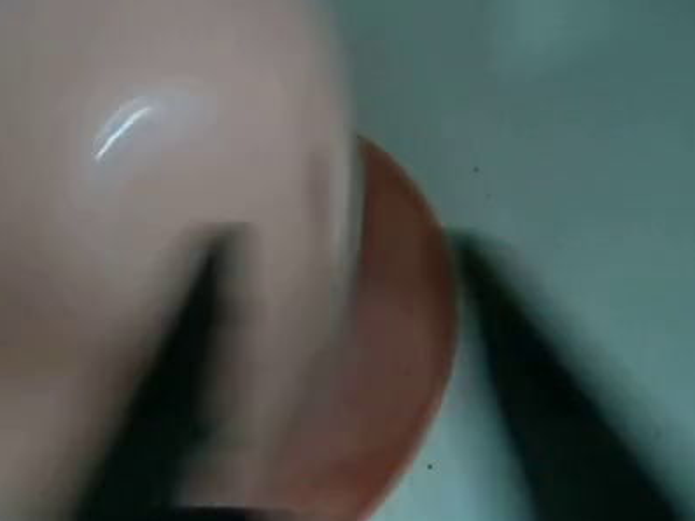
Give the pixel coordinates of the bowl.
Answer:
(56, 242)

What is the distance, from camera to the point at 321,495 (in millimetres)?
169

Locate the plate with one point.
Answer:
(415,292)

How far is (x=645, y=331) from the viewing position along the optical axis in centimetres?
20.7

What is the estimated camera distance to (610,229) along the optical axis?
209 millimetres

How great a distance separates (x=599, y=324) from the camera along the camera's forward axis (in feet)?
0.685

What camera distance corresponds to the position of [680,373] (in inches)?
7.80

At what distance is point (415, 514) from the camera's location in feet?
0.578

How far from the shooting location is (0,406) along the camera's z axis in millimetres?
149
